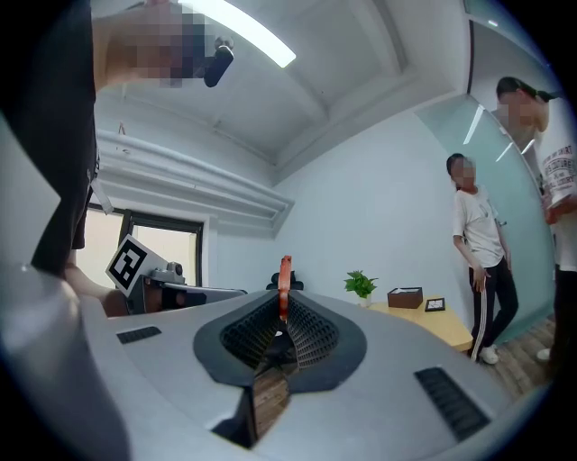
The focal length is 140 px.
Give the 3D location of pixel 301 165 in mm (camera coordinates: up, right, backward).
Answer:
(1002, 226, -2080)

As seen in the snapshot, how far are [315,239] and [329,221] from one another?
0.282 m

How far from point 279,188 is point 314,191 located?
70.5 cm

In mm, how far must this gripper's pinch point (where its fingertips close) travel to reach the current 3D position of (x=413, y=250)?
1423

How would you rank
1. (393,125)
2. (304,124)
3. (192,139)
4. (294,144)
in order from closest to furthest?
(393,125) → (192,139) → (304,124) → (294,144)

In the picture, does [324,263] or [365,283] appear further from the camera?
[324,263]

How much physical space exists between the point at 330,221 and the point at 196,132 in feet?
7.450

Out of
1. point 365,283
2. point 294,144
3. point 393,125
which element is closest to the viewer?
point 365,283

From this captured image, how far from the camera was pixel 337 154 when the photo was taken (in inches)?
63.66

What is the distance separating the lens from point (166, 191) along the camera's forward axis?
1108 millimetres

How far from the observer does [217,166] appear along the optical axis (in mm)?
1691

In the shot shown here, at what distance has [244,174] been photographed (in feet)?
6.653

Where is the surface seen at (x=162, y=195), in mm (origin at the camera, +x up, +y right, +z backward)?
(317, -1268, -1074)

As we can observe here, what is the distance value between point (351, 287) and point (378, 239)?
636 mm

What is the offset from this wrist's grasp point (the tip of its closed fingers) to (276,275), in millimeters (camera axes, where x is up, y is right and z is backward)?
(-613, -146, -1667)

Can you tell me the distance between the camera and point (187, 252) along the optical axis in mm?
1448

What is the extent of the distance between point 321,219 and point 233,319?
166.9 cm

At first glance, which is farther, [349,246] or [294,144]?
[294,144]

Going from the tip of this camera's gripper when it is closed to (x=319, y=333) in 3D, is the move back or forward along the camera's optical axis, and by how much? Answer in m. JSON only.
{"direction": "back", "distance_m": 0.040}

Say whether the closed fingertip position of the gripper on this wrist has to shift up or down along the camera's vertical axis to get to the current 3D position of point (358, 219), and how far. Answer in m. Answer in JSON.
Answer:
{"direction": "up", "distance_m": 0.136}

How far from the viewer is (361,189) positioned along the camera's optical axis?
1361 millimetres

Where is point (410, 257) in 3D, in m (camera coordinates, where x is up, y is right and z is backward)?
(-0.271, 1.106, -0.960)

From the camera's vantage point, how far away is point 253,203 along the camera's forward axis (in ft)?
5.782

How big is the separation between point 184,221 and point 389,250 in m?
2.268

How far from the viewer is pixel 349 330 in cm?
5.3

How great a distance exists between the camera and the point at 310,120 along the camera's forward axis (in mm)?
2044

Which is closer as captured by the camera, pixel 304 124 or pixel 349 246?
pixel 349 246
